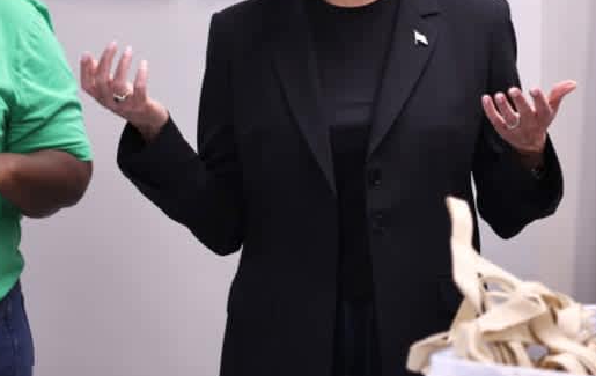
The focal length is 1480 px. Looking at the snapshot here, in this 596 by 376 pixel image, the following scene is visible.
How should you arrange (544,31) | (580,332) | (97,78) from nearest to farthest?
(580,332) → (97,78) → (544,31)

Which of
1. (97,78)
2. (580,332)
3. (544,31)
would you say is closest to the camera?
(580,332)

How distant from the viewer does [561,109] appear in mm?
3771

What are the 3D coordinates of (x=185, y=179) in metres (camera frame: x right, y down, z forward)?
(-0.21, -0.02, 2.83)

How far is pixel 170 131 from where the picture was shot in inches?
111

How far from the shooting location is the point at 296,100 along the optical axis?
286 cm

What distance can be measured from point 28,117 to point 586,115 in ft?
5.28

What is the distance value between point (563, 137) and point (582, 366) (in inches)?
92.9

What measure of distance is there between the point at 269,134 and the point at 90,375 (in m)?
1.60

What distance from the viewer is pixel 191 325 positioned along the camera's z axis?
4117 millimetres

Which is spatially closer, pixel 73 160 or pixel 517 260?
pixel 73 160

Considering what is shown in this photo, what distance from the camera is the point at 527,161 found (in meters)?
2.81

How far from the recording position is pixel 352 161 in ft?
9.29

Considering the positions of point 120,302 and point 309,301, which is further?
point 120,302

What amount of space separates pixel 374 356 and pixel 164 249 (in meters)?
1.42

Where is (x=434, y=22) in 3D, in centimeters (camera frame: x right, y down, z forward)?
(27, -33, 292)

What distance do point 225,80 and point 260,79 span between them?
0.34 feet

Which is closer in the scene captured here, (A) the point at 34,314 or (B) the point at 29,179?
(B) the point at 29,179

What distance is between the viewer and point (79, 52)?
416cm

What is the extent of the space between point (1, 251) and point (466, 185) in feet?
3.00

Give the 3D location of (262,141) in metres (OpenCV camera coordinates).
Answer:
(-0.07, -0.09, 2.87)

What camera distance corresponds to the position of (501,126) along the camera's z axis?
268cm

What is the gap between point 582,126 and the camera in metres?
3.89
